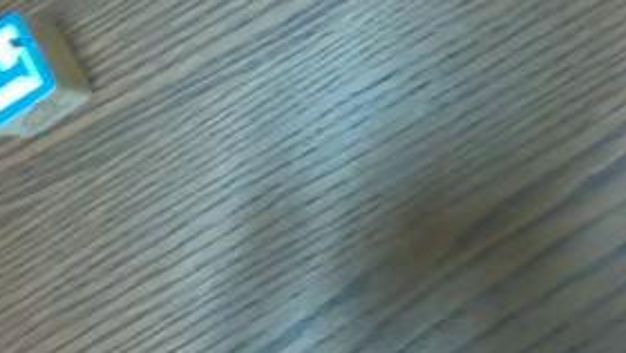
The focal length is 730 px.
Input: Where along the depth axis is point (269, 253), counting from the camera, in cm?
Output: Around 25.1 cm
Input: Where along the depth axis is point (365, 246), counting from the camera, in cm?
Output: Around 24.6 cm
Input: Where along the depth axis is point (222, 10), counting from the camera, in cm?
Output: Around 25.0 cm
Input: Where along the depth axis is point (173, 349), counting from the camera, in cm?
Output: Around 25.7 cm
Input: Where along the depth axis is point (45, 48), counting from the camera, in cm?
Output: Around 23.5 cm
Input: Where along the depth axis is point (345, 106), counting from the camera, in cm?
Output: Around 24.6 cm
